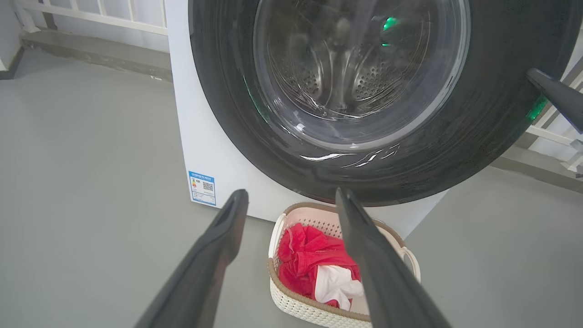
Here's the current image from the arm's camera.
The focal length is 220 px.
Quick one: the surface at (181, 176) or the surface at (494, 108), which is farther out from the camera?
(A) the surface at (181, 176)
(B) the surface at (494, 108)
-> A
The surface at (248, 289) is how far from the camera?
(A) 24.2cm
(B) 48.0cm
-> B
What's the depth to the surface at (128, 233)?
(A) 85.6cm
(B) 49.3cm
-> B
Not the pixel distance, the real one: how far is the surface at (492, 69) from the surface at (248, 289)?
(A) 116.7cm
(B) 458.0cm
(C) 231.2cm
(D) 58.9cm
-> D
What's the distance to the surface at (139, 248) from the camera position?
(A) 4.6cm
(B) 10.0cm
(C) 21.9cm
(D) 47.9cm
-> D
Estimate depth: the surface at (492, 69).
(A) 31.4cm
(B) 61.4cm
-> A
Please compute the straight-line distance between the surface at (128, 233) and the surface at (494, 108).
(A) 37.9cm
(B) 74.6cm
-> B
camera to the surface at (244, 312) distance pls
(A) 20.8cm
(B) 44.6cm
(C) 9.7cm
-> B
